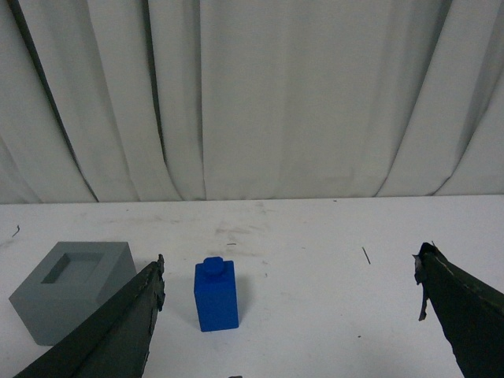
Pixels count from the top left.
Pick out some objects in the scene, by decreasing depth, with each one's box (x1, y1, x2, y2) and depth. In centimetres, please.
gray curtain: [0, 0, 504, 203]; 47.2 cm
gray box: [9, 242, 136, 346]; 35.9 cm
blue box: [194, 257, 239, 332]; 33.7 cm

